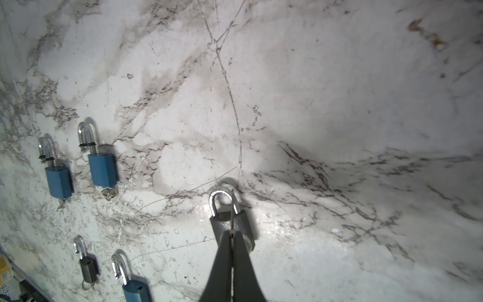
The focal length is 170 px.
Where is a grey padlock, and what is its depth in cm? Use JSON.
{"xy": [220, 219], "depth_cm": 13.6}
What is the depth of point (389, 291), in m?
0.10
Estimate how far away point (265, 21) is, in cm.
10.9
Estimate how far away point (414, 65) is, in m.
0.09
